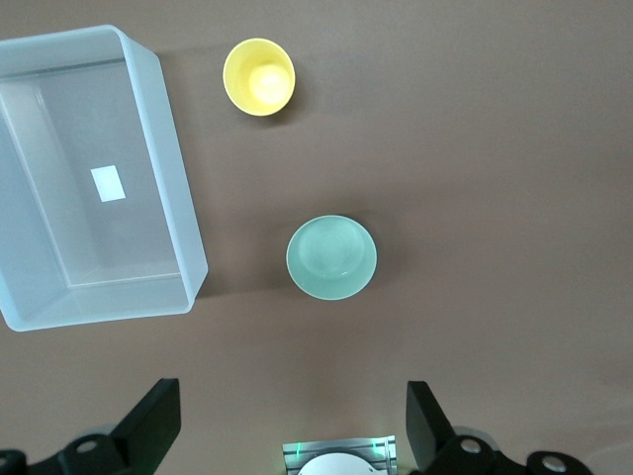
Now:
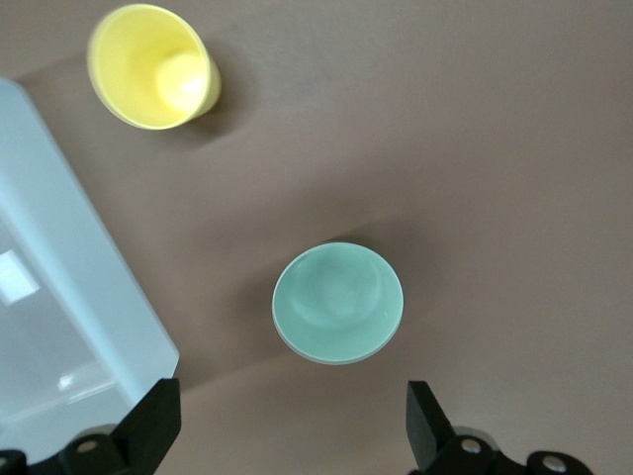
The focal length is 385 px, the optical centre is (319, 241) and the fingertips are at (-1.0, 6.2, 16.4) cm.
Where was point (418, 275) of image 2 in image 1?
[391, 255]
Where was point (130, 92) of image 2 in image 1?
[236, 84]
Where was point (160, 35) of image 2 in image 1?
[264, 53]
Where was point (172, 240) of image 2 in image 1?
[228, 186]
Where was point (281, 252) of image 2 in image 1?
[301, 213]
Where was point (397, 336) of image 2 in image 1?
[364, 295]
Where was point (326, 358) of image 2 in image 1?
[313, 294]
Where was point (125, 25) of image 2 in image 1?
[247, 46]
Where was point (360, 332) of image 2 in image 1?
[340, 283]
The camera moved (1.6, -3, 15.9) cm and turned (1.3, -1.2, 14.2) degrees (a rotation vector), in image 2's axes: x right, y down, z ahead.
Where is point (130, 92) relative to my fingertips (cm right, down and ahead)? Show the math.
Same point in image 1: (236, 84)
Lens distortion: small
With the camera's turn undone = (236, 84) rotated by (-1.3, 1.2, -14.2) degrees = (211, 119)
Disparity in x = 211 - 130 = 81 px
Pixels from centre = 211 - 319 = -108 px
Depth = (focal length * move right - pixels from centre * move ahead) / disparity = (385 * 1.6 - (-108) * 15.9) / 81 = (616 - (-1717.2)) / 81 = 2333.2 / 81 = 28.8 cm
Right of the camera: about -14.4 cm
Down from the camera: about -11.3 cm
Offset = (right, down, depth) - fingertips = (-14.4, -11.3, 28.8) - (-1.0, 6.2, 16.4) = (-13.4, -17.5, 12.4) cm
Between the fingers? no
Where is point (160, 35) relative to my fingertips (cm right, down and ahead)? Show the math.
Same point in image 1: (264, 53)
Lens distortion: small
With the camera's turn undone = (264, 53) rotated by (-1.3, 1.2, -14.2) degrees = (230, 82)
Disparity in x = 230 - 160 = 70 px
Pixels from centre = 230 - 319 = -89 px
Depth = (focal length * move right - pixels from centre * move ahead) / disparity = (385 * 1.6 - (-89) * 15.9) / 70 = (616 - (-1415.1)) / 70 = 2031.1 / 70 = 29.0 cm
Right of the camera: about -12.2 cm
Down from the camera: about -15.7 cm
Offset = (right, down, depth) - fingertips = (-12.2, -15.7, 29.0) - (-1.0, 6.2, 16.4) = (-11.2, -21.9, 12.6) cm
Between the fingers? no
